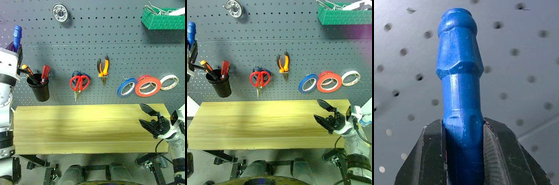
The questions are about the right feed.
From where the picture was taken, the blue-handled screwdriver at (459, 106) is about 93 mm away.
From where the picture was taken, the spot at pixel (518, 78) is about 208 mm away.
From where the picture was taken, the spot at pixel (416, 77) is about 210 mm away.
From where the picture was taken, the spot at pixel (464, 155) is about 87 mm away.
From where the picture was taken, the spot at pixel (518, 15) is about 205 mm away.
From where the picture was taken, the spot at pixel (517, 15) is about 206 mm away.
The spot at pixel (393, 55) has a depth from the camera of 210 mm.
